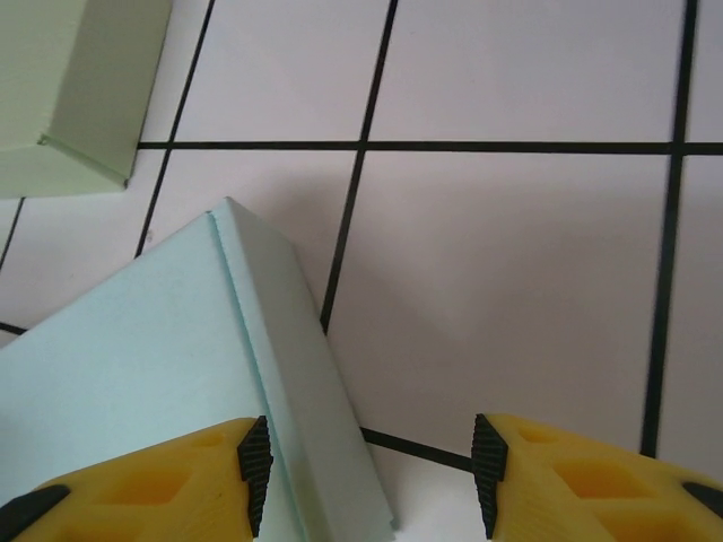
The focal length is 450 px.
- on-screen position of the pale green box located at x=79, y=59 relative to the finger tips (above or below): above
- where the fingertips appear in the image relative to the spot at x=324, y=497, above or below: above
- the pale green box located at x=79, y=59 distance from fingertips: 19.7 centimeters
